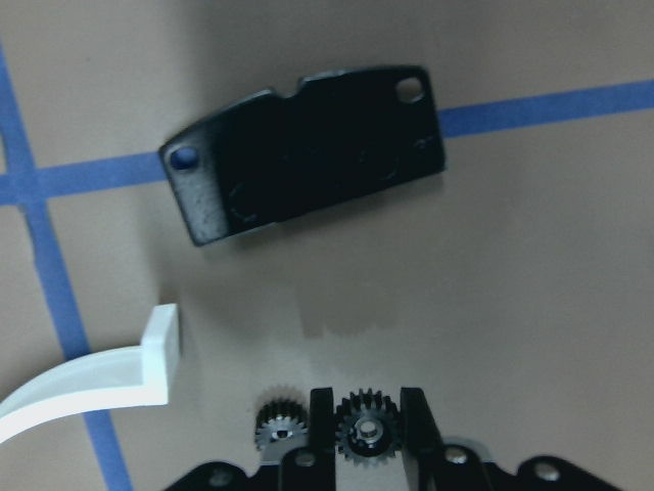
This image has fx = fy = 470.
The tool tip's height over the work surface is 3.0cm.
